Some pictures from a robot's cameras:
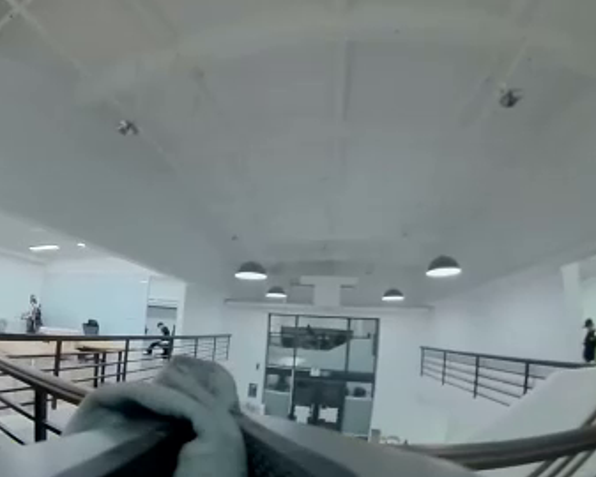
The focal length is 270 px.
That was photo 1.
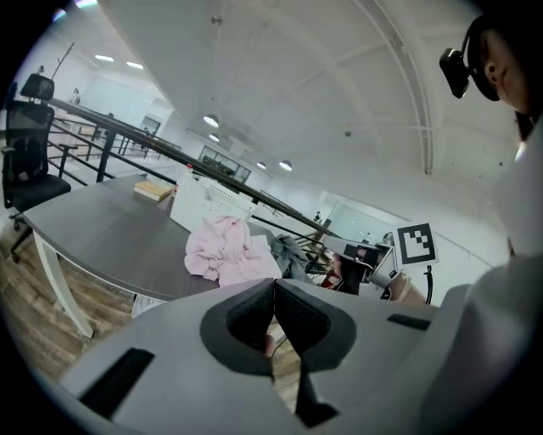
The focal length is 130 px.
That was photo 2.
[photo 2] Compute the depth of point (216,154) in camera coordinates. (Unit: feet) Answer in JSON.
{"answer_ft": 18.9}
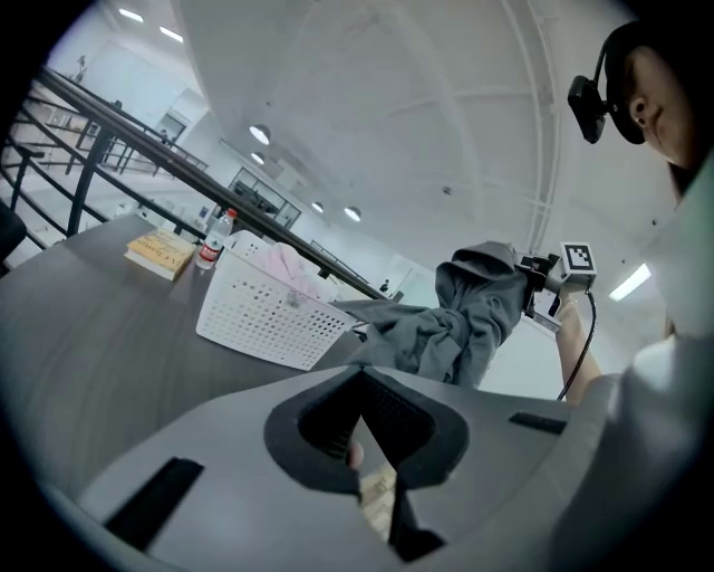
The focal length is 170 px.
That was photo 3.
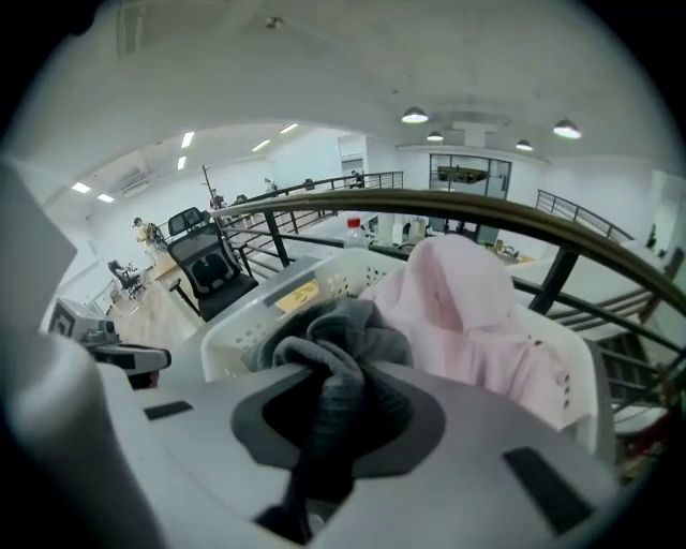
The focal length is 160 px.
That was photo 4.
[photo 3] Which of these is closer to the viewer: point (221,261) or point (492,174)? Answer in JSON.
{"answer": "point (221,261)"}
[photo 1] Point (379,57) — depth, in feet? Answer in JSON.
{"answer_ft": 8.0}
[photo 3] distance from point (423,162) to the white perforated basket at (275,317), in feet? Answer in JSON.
{"answer_ft": 12.3}
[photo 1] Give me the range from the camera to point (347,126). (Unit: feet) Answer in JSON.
{"answer_ft": 10.7}
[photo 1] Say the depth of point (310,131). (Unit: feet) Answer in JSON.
{"answer_ft": 10.9}
